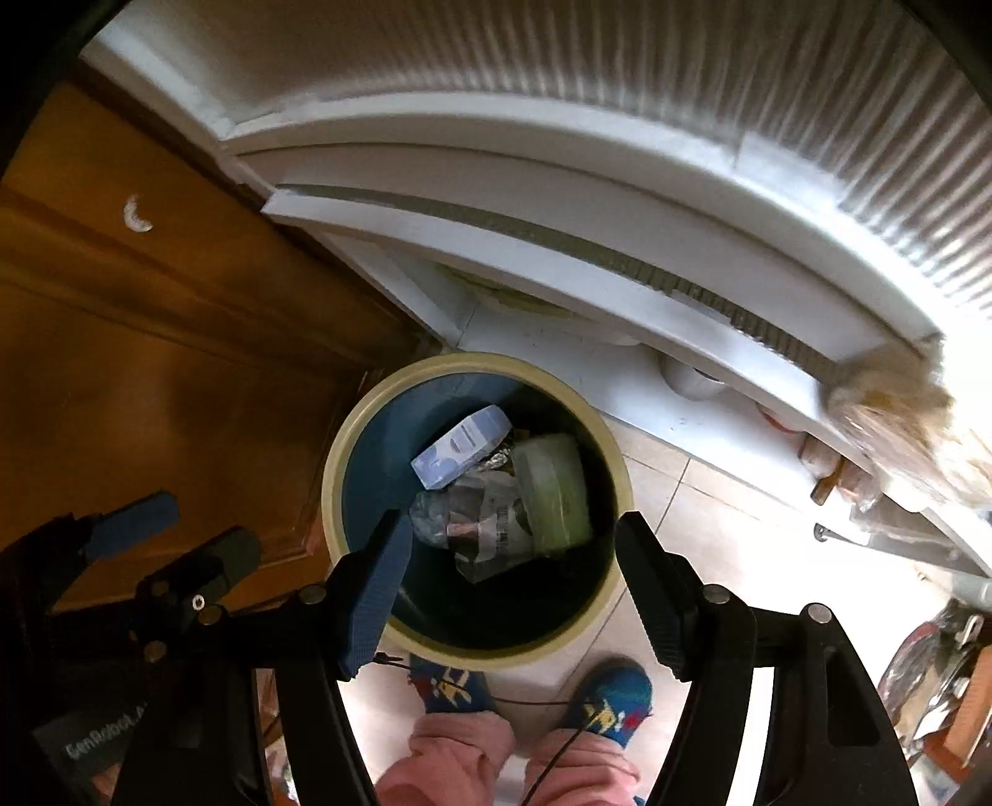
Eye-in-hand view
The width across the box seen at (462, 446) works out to 1.8 in.
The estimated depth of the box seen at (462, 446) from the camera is 14.5 in.
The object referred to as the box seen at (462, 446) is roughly 4.3 in long.
